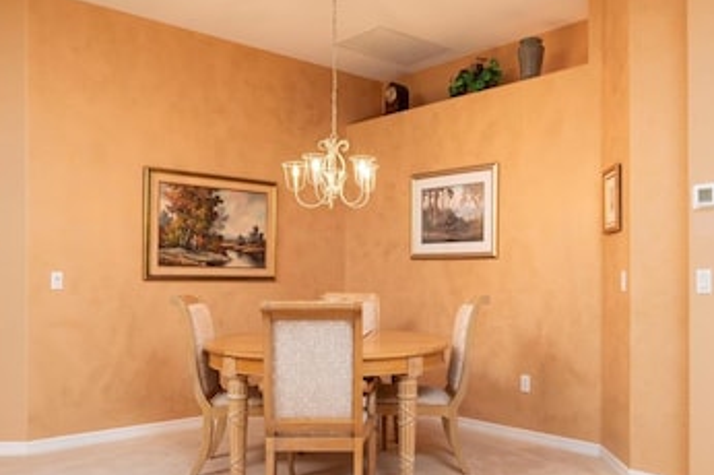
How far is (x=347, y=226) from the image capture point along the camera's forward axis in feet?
19.2

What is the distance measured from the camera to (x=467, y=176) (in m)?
4.91

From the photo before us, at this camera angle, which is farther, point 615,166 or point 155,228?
point 155,228

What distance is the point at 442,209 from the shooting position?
16.7 ft

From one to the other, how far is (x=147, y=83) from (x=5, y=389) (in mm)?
2218

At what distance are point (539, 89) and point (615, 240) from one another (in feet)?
4.13

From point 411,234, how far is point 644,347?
2.32m

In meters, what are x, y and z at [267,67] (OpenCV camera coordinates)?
(-0.70, -1.35, 5.44)

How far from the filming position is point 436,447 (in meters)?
4.15

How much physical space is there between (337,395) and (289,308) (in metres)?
0.44

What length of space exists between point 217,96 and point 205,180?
2.15ft

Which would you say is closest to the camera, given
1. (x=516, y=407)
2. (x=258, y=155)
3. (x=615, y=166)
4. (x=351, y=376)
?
(x=351, y=376)

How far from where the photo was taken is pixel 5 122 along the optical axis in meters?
4.30

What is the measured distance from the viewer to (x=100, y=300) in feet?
14.9

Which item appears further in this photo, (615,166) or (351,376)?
(615,166)

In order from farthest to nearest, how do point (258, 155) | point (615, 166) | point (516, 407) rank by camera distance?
point (258, 155) > point (516, 407) > point (615, 166)

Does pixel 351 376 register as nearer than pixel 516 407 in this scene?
Yes

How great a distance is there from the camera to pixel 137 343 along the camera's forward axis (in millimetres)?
4664

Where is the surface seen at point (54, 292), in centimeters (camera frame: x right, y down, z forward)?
(-192, 36, 437)

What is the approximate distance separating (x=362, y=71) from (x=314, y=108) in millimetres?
592

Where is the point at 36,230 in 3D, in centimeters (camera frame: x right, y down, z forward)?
(-201, -4, 432)

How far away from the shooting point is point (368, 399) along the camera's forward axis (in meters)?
3.35

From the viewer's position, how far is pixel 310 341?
2921mm
